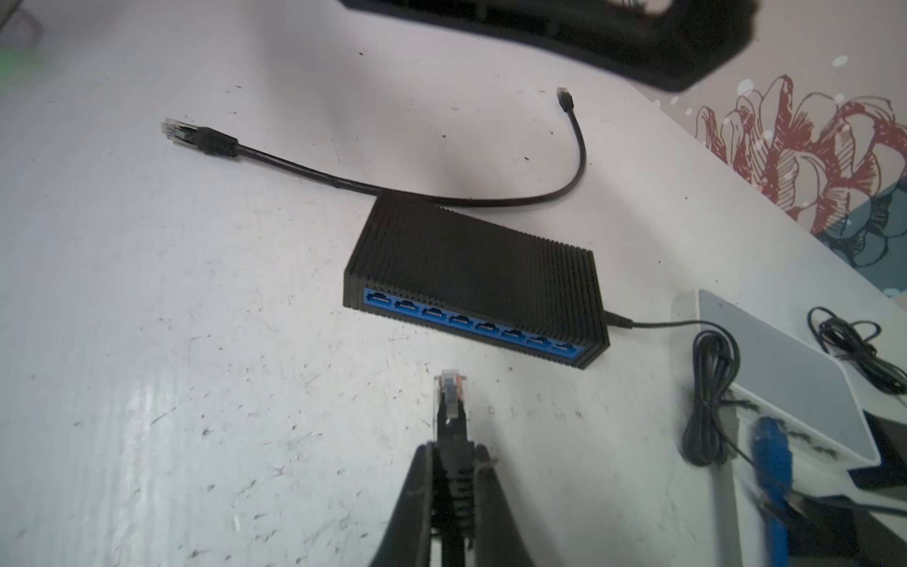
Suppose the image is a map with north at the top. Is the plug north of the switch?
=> no
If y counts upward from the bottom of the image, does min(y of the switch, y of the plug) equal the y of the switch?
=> no
